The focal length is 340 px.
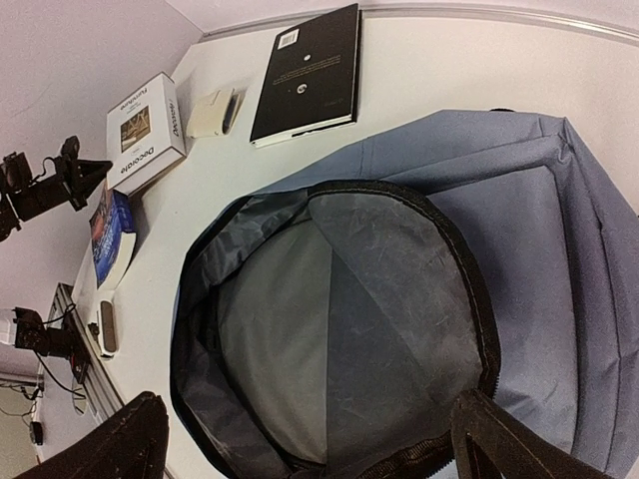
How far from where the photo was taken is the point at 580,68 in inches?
9.49

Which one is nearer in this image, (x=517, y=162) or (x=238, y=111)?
(x=517, y=162)

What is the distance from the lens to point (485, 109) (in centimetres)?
29.1

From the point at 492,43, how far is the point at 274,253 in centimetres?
33.8

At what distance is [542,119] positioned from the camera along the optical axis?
0.651ft

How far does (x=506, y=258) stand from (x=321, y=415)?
200 millimetres

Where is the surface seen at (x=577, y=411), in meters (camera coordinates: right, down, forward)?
(0.169, 0.109, 0.155)

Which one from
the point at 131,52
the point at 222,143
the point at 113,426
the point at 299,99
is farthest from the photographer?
the point at 131,52

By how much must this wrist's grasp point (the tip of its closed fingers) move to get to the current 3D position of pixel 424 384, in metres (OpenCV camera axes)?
(0.066, 0.036, 0.094)

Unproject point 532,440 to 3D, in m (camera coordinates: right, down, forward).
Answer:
(0.053, 0.048, 0.061)

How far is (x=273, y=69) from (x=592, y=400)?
53.0 centimetres

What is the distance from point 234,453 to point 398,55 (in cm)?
47.1

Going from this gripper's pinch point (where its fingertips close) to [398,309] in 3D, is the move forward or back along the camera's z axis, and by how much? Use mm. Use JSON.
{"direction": "forward", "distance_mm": 105}

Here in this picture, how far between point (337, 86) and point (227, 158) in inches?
7.74

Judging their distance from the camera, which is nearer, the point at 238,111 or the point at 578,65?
the point at 578,65

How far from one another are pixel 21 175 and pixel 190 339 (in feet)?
1.45

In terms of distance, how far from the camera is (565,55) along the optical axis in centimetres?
25.3

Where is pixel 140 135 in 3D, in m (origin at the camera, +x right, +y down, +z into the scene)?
(-0.317, -0.194, 0.560)

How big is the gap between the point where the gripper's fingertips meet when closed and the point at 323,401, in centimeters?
20.5

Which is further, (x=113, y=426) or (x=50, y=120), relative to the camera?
(x=50, y=120)

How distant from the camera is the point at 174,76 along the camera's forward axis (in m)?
0.72

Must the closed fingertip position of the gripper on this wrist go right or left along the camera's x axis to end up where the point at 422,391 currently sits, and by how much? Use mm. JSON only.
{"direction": "right", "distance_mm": 65}

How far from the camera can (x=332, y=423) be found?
243 mm

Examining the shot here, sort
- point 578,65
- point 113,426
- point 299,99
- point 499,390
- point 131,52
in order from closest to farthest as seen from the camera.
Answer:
point 113,426 → point 499,390 → point 578,65 → point 299,99 → point 131,52

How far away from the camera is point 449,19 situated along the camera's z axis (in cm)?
34.3

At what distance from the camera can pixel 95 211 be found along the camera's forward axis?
733 mm

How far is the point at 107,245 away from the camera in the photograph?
0.58 metres
